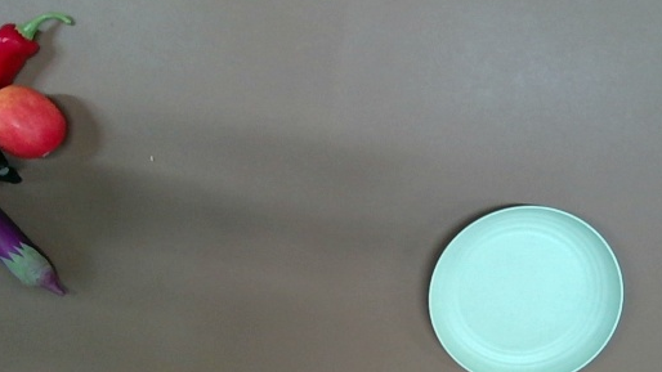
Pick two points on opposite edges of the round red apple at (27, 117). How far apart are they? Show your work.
Real size ≈ 7.6 cm
Edge pixels: (27, 88), (27, 157)
Size in the image = 157 - 88 = 69 px
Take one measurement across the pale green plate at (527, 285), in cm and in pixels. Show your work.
Real size ≈ 22.5 cm
Edge pixels: (429, 296), (622, 296)
Size in the image = 622 - 429 = 193 px
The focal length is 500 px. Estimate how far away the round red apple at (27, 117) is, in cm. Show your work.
Depth = focal length × real size / size in the image = 500 × 7.6 / 69 = 55.1 cm
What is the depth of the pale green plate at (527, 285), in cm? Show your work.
Depth = focal length × real size / size in the image = 500 × 22.5 / 193 = 58.3 cm
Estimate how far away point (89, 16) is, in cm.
55.6
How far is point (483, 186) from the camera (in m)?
0.58
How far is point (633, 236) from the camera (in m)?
0.58
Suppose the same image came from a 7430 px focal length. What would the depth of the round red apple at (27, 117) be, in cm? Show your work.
Depth = focal length × real size / size in the image = 7430 × 7.6 / 69 = 818.4 cm
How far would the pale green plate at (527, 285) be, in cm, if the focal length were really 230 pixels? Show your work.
Depth = focal length × real size / size in the image = 230 × 22.5 / 193 = 26.8 cm
